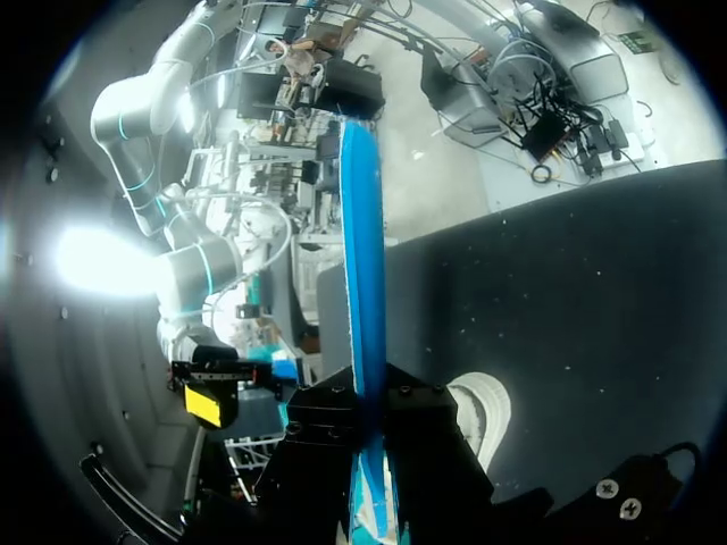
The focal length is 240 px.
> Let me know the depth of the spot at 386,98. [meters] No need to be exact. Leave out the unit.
1.6
